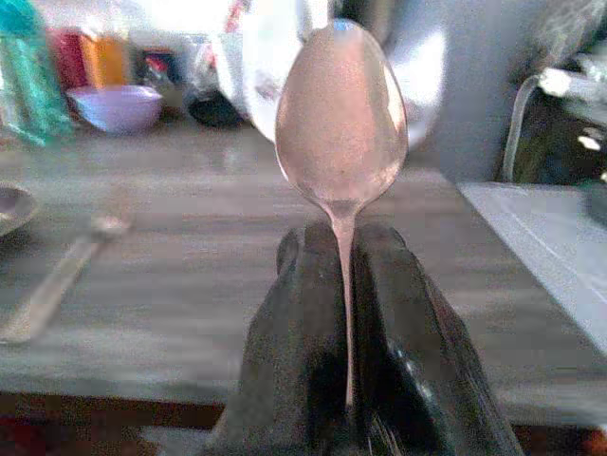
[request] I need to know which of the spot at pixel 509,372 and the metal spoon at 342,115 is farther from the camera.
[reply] spot at pixel 509,372
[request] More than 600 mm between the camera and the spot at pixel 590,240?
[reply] no
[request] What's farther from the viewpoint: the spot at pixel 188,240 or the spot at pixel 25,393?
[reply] spot at pixel 188,240
